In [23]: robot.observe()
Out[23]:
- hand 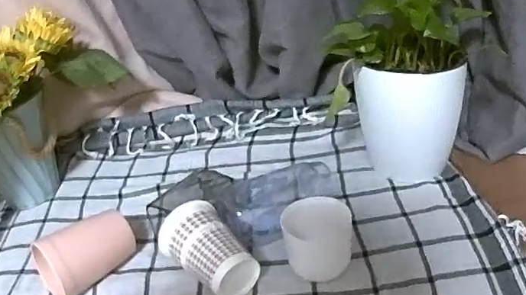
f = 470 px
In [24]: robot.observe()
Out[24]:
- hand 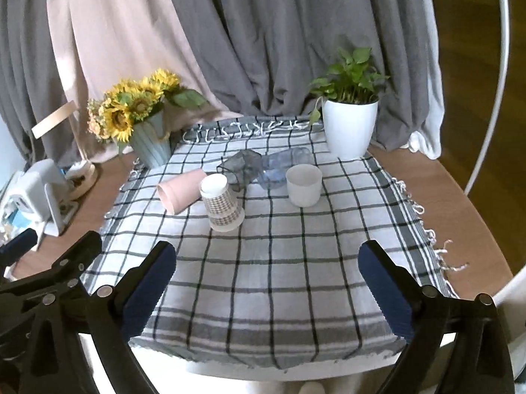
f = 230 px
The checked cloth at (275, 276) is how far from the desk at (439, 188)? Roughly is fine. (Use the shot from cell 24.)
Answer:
17 in
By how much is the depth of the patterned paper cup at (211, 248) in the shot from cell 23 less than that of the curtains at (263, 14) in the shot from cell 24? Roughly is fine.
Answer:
3 in
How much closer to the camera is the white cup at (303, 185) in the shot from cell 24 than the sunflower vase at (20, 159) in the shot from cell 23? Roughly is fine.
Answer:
7 in
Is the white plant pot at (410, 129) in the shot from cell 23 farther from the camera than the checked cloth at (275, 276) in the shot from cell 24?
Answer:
yes
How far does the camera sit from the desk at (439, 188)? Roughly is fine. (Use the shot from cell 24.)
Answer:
17 in
